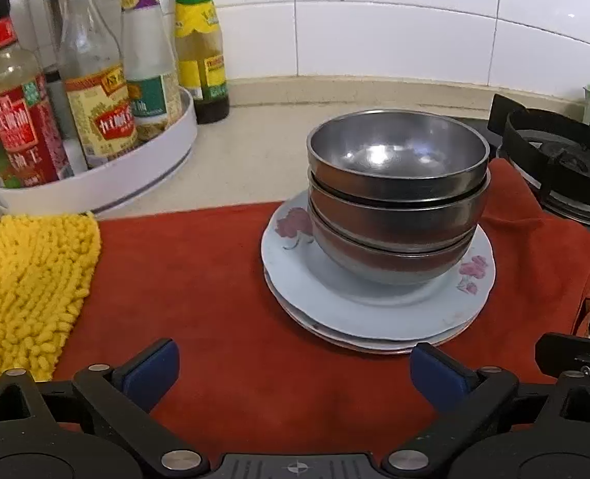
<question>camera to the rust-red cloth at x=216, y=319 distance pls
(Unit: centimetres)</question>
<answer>28.2 cm</answer>
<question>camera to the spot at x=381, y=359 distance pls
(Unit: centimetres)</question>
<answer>25.4 cm</answer>
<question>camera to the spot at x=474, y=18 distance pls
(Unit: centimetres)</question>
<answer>50.2 cm</answer>
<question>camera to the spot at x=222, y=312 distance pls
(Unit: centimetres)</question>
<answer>28.8 cm</answer>
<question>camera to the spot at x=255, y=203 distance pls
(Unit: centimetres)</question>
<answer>38.5 cm</answer>
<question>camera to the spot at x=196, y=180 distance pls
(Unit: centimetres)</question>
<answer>42.5 cm</answer>
